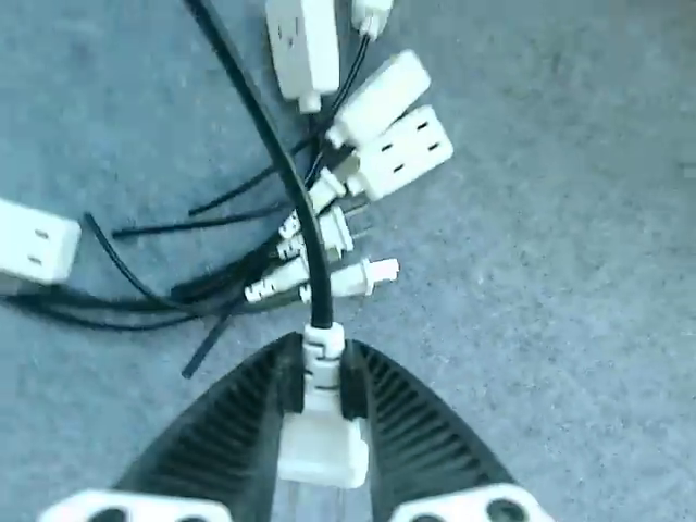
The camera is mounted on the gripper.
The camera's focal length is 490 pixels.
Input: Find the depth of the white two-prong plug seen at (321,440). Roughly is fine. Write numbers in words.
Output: Thirteen centimetres
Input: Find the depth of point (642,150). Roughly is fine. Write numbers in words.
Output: Twenty-nine centimetres
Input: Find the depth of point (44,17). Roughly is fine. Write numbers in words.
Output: Twenty-four centimetres
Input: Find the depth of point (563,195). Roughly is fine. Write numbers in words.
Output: Twenty-eight centimetres
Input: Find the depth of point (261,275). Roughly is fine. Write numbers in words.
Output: Twenty-six centimetres
